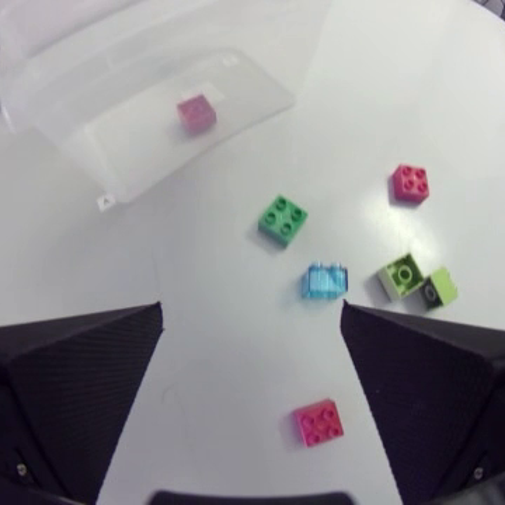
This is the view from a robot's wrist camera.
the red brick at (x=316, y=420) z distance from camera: 21 cm
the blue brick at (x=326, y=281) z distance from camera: 24 cm
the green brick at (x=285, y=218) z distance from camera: 27 cm
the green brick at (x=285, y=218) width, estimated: 3 cm
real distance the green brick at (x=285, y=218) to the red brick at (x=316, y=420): 17 cm
